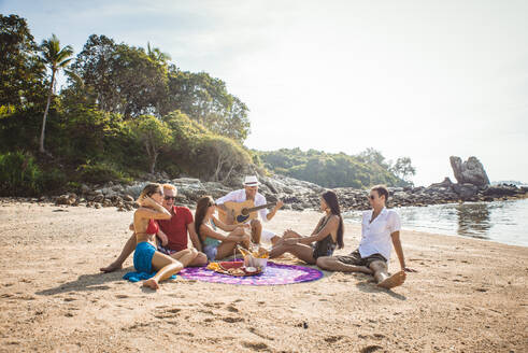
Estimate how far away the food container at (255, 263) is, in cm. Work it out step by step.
Edge pixels: (243, 263), (267, 263)
True size ≈ 37.3 cm
Size in pixels = 267 - 243 = 24 px
Focal length ≈ 310 px
Distance from the camera = focal length × true size / size in pixels = 310 × 37.3 / 24 = 481.8 cm
